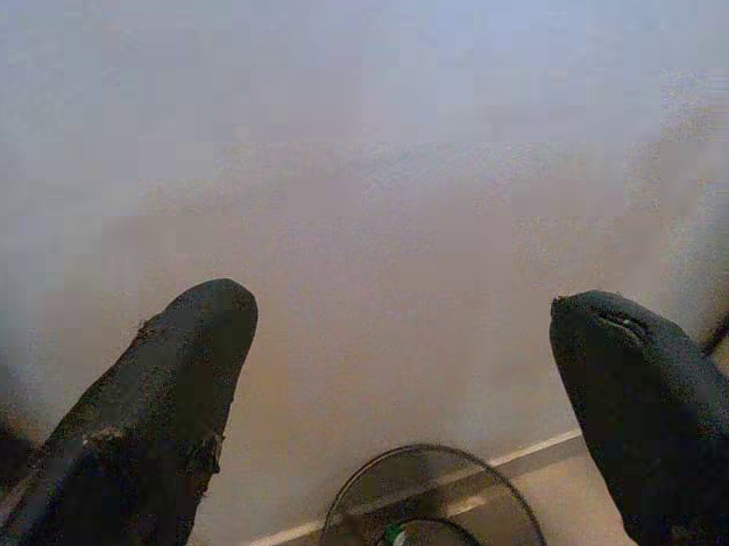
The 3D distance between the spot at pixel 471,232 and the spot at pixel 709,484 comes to 322 mm.
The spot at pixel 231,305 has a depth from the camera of 90 mm.
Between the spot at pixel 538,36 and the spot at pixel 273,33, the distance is 152 mm.
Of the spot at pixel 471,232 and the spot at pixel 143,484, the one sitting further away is the spot at pixel 471,232.
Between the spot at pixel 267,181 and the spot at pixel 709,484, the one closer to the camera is the spot at pixel 709,484.
